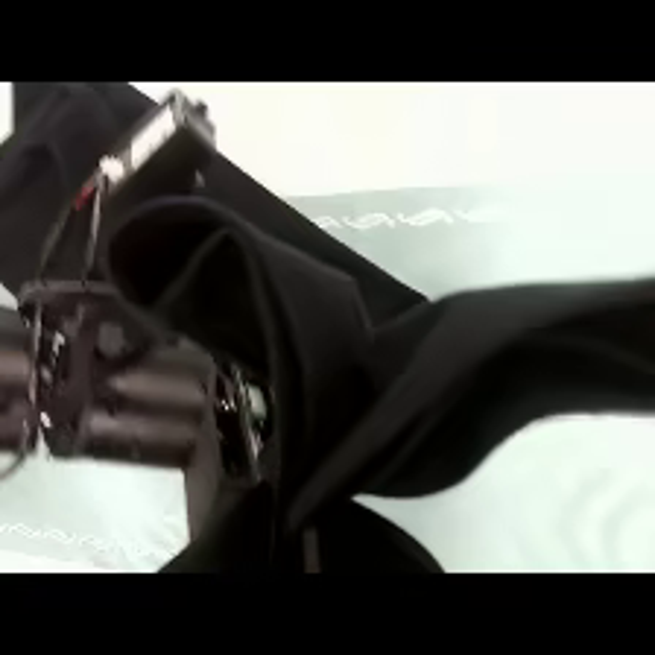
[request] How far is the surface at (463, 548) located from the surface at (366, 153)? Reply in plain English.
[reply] Around 25 cm.
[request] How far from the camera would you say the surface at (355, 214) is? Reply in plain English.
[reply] The camera is 43 cm from the surface at (355, 214).
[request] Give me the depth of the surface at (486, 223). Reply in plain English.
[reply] 39 cm from the camera.
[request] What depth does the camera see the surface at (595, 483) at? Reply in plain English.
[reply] Around 37 cm.
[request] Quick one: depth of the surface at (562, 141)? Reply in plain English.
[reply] It's 38 cm away.
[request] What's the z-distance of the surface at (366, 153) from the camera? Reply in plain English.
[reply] I'd say 43 cm.
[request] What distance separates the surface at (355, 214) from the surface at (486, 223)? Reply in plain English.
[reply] Close to 8 cm.
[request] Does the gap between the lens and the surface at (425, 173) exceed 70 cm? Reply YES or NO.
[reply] NO
